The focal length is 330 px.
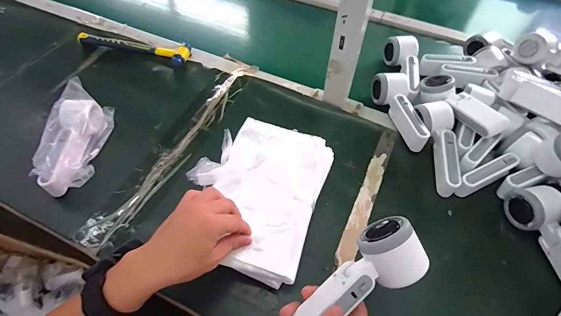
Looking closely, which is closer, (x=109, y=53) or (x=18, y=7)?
(x=109, y=53)

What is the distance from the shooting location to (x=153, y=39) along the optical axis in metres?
0.734

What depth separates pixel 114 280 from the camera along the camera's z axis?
1.082ft

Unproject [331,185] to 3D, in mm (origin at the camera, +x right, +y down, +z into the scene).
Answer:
(80, 44, 517)

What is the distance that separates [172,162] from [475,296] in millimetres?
479

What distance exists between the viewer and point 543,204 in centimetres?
45.7

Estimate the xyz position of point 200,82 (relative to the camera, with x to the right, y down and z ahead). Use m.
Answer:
(-0.158, -0.149, 0.646)

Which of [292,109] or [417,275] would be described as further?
[292,109]

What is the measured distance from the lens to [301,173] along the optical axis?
0.466 metres

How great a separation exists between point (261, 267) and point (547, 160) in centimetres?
44.9

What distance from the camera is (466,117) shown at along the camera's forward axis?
1.742ft

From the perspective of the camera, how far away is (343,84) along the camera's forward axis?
1.883 ft

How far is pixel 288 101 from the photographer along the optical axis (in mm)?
597

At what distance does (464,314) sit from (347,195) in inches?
8.37

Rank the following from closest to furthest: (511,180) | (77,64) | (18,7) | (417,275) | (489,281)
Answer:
(417,275), (489,281), (511,180), (77,64), (18,7)

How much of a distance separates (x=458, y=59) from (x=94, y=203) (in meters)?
0.711

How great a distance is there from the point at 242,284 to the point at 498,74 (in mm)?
613

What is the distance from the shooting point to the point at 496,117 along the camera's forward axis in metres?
0.503

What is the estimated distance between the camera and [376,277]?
330mm

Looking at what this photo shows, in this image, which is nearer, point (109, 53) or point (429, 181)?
point (429, 181)

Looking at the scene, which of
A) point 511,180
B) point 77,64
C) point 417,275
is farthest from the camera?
point 77,64

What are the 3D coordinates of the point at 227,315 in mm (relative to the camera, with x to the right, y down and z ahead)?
(-68, 200, 414)

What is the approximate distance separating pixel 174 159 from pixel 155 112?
0.118 m
